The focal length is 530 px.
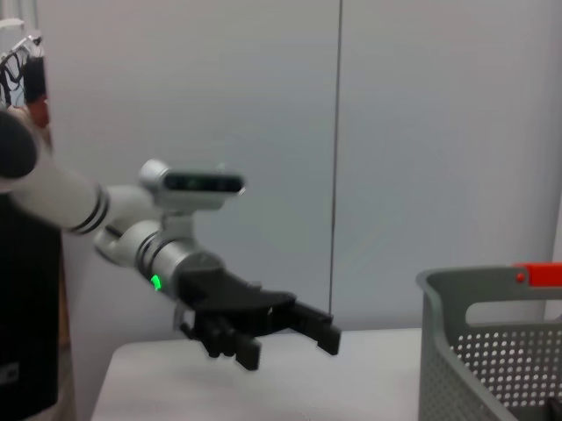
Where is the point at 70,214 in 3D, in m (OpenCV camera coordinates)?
(-0.202, 0.002, 0.498)

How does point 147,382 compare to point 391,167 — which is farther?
point 391,167

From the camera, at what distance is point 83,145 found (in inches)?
30.15

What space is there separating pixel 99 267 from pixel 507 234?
0.649 m

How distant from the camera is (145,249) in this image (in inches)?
20.98

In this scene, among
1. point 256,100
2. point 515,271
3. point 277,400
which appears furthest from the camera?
point 256,100

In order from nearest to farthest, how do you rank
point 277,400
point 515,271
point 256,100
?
point 515,271 < point 277,400 < point 256,100

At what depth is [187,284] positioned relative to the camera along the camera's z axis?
1.621 feet

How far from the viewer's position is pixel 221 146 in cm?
79.0

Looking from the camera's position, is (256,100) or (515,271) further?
(256,100)

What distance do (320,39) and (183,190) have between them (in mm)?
371

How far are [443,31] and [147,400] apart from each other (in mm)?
644

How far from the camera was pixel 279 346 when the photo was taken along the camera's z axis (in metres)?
0.791

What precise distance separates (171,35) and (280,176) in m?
0.252

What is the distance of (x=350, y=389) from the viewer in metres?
0.681

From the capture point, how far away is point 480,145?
2.734 ft

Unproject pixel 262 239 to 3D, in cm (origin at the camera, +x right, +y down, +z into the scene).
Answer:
(-4.0, 4.3, 83.4)

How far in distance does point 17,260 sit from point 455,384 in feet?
1.920

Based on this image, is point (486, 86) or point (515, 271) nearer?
point (515, 271)

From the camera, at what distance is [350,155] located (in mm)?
817

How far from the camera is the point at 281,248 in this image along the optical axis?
84.2 cm

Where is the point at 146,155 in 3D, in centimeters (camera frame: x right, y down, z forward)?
(-20.7, -8.3, 78.0)

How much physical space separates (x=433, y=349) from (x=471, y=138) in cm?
44.3
